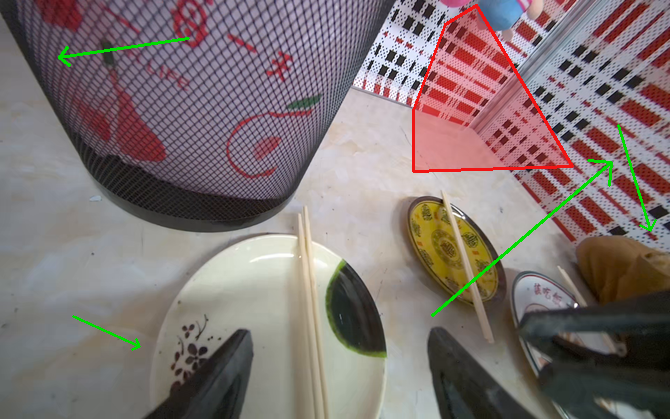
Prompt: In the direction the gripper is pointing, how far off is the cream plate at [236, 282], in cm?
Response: 7.0cm

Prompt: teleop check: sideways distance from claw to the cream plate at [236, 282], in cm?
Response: left 7.6cm

